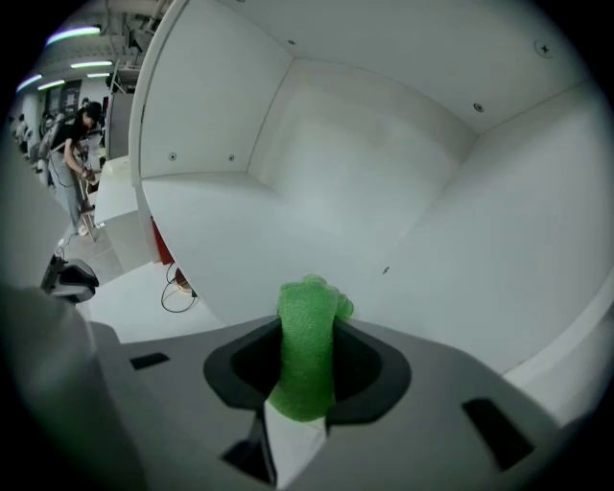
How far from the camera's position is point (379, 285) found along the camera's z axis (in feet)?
0.647

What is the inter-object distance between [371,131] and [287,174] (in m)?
0.183

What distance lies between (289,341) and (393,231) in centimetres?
24.1

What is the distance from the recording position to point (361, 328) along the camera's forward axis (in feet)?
0.253

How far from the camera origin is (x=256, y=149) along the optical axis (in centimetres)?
29.9

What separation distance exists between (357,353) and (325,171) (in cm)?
27.4

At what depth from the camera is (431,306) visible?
0.084 metres

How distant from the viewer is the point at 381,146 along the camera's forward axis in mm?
196

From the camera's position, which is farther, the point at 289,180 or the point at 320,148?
the point at 289,180

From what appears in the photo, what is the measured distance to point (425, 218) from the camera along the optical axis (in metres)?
0.189

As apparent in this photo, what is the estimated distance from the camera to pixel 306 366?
7.6 centimetres

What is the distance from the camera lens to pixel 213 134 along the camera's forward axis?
0.671 ft

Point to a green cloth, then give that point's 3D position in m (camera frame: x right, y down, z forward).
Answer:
(307,341), at (0.000, 0.061, 0.081)

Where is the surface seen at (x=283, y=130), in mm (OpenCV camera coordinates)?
(-51, -242, 258)

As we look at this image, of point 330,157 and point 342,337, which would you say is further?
point 330,157

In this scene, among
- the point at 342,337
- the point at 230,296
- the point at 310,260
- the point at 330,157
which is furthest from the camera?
the point at 330,157

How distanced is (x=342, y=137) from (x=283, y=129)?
0.131 meters

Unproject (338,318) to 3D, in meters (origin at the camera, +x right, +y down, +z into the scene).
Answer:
(0.021, 0.051, 0.093)
